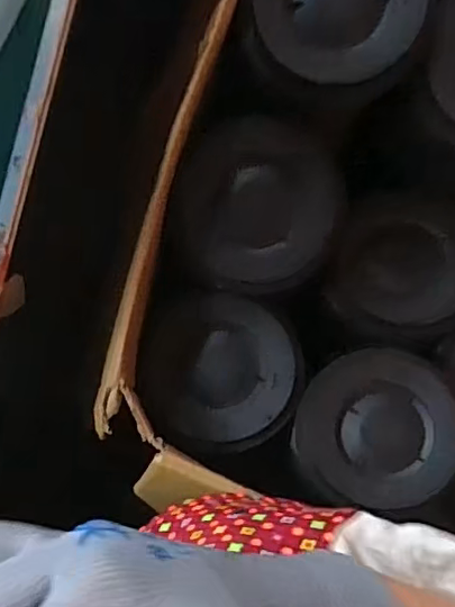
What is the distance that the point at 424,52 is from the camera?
1.566 feet

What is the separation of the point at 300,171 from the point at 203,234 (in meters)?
0.078

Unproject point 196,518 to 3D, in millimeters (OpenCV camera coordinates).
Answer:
(-18, 125, 365)

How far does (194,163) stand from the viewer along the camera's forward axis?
47.6 centimetres

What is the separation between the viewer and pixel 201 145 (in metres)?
0.474

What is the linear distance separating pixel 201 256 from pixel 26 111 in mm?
162

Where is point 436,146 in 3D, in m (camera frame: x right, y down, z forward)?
(0.139, -0.102, 0.490)

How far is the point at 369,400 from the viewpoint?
481 mm

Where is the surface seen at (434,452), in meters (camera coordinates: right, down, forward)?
(0.146, 0.108, 0.476)

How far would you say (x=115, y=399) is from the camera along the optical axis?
422 mm

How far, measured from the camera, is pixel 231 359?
0.484 meters

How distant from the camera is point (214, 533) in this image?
13.30 inches

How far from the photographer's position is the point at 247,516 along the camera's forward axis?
1.141 feet

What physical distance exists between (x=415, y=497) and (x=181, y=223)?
25.6cm

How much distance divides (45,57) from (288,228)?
0.197m

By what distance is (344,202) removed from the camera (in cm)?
48.6
